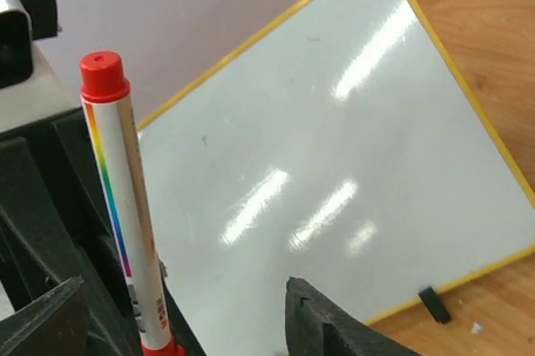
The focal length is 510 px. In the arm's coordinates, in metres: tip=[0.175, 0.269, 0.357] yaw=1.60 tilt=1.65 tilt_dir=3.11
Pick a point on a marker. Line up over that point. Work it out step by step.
Marker: at (106, 97)
Spot straight below the gripper: below the picture
Offset right in the picture ≈ 0.030 m
Offset up in the picture ≈ -0.006 m (as if seen from straight overhead; perspective puts the point's pixel above the landing spot)
Picture right, in the arm's axes = (cos(yaw), sin(yaw)) = (cos(1.60), sin(1.60)) = (-0.029, 1.000)
Picture up, in the arm's axes = (-sin(yaw), cos(yaw)) = (-1.000, -0.029)
Move = offset right × picture right + offset up × picture up = 0.030 × (-0.029, 1.000) + (-0.006) × (-1.000, -0.029) = (0.005, 0.030) m
Target = tip + move = (0.175, 0.269) + (0.005, 0.030) = (0.180, 0.299) m
Distance to move = √(0.005² + 0.030²) = 0.030 m
Lined up before the move (within 0.02 m)? 0.030 ≥ 0.02, so no
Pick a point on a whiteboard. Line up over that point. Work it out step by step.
Whiteboard: at (333, 178)
Spot straight below the gripper: below the picture
Offset right in the picture ≈ -0.009 m
Offset up in the picture ≈ 0.255 m
Picture right, in the arm's axes = (cos(yaw), sin(yaw)) = (cos(1.60), sin(1.60)) = (-0.029, 1.000)
Picture up, in the arm's axes = (-sin(yaw), cos(yaw)) = (-1.000, -0.029)
Move = offset right × picture right + offset up × picture up = -0.009 × (-0.029, 1.000) + 0.255 × (-1.000, -0.029) = (-0.255, -0.016) m
Target = tip + move = (0.175, 0.269) + (-0.255, -0.016) = (-0.080, 0.253) m
Distance to move = √((-0.255)² + (-0.016)²) = 0.256 m
Lined up before the move (within 0.02 m)? 0.256 ≥ 0.02, so no
